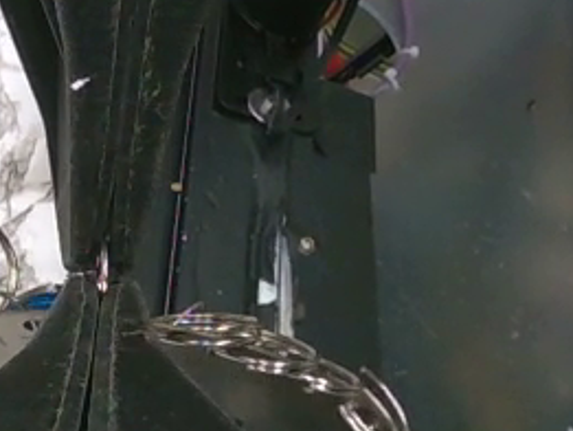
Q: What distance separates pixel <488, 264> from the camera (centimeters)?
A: About 57.7 centimeters
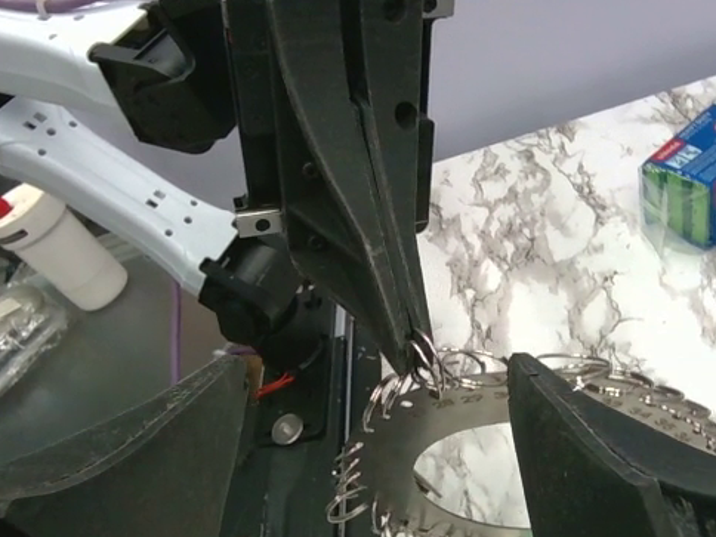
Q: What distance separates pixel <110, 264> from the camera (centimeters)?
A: About 78.3 centimeters
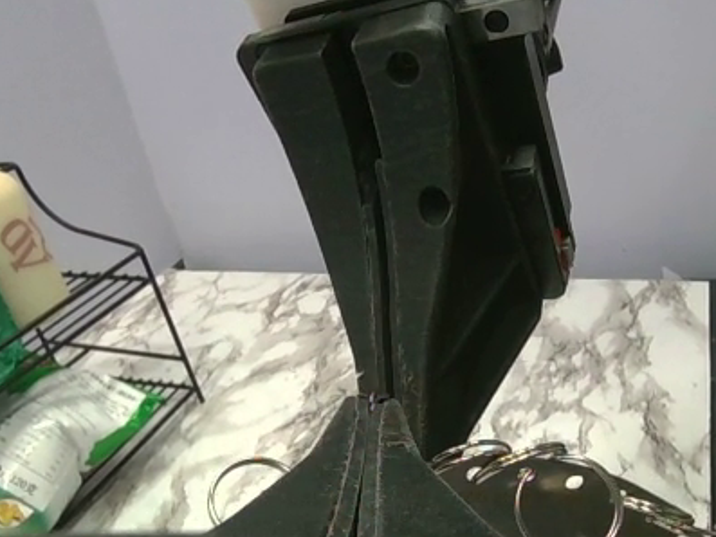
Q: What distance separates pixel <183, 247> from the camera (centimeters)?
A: About 105.6 centimeters
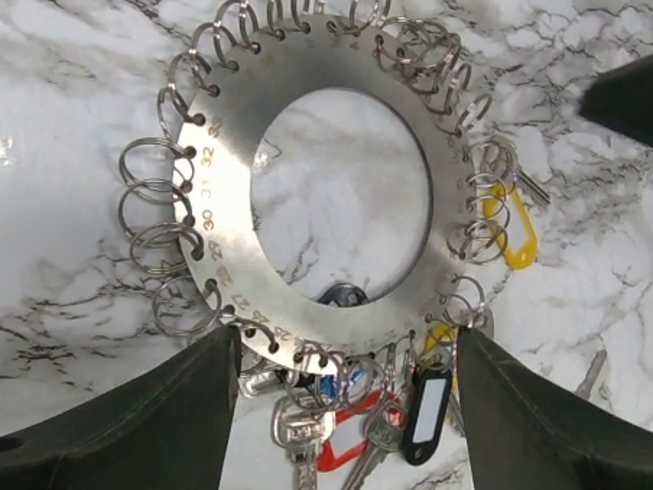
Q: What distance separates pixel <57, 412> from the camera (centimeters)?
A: About 18.2 centimeters
